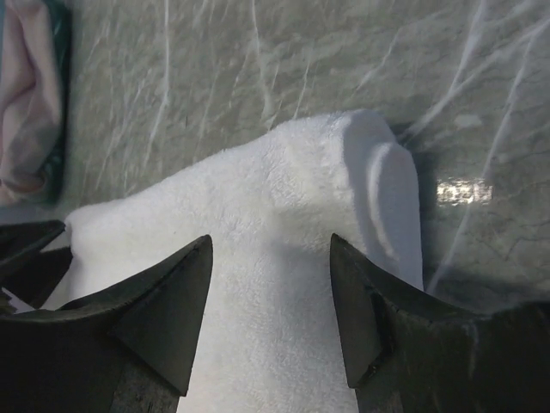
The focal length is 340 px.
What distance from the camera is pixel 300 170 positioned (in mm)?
145

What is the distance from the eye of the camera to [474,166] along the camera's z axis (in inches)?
4.83

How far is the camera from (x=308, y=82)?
0.585 ft

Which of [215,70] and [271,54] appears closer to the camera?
[271,54]

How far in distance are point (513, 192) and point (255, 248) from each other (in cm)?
11.4

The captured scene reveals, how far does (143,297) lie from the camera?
82 millimetres

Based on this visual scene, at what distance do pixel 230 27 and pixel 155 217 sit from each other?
0.138 metres

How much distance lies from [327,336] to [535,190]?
0.330ft

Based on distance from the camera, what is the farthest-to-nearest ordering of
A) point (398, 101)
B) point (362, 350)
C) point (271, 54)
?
point (271, 54)
point (398, 101)
point (362, 350)

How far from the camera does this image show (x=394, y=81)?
0.145 m

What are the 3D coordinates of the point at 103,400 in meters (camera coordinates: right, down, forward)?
(-0.035, 0.039, 0.066)

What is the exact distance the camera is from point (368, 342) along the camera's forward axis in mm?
83

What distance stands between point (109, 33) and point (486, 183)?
0.423 metres

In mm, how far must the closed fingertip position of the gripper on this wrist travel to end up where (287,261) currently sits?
19

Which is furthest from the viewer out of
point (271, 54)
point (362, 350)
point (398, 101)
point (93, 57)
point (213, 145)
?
point (93, 57)

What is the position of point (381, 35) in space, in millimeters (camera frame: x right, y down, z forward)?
(45, -76, 150)

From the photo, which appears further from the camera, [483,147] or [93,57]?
[93,57]

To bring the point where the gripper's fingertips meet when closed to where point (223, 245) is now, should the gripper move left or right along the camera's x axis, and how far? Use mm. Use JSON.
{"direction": "left", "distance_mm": 27}

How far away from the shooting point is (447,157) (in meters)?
0.129

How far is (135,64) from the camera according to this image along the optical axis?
0.331 meters

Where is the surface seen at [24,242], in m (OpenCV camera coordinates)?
(-0.255, 0.037, 0.330)

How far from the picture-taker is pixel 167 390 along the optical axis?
9.3 centimetres

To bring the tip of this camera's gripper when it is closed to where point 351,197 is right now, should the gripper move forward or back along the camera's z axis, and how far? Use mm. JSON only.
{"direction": "back", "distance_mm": 22}

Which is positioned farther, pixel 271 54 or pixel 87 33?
pixel 87 33

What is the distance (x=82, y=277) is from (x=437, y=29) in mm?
357

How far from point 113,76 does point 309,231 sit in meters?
0.334

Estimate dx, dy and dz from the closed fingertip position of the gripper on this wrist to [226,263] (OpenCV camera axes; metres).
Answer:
(-0.026, 0.015, 0.041)
